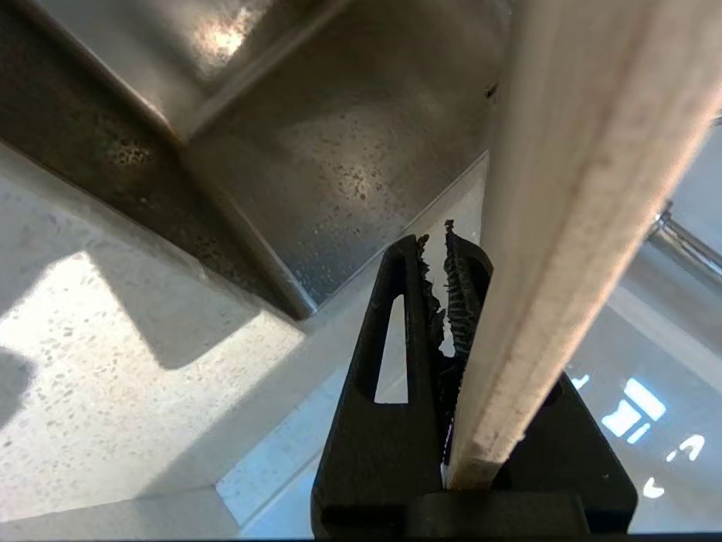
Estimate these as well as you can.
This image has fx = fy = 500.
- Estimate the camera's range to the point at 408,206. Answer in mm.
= 388
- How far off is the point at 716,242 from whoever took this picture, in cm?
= 41.3
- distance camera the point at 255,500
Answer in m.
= 0.432
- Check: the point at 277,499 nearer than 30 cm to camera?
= No
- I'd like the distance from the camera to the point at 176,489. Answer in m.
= 0.383
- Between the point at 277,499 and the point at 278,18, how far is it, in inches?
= 16.0
